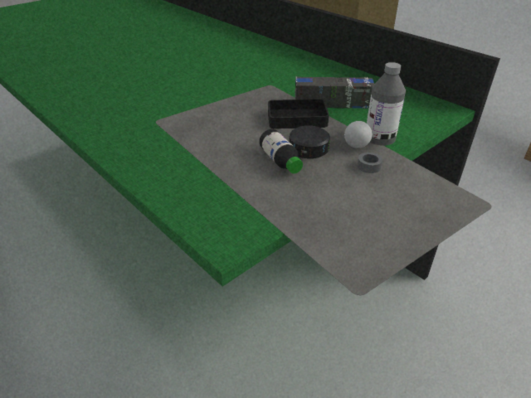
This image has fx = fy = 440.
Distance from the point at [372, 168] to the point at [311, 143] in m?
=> 0.132 metres
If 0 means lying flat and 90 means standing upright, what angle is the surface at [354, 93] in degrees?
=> 90 degrees
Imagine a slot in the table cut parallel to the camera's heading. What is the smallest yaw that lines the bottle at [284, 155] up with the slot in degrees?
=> 26 degrees
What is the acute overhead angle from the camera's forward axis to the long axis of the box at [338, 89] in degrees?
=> 88 degrees
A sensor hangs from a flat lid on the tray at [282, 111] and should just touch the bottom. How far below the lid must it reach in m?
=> 0.024 metres
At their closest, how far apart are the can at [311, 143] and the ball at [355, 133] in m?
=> 0.033 metres
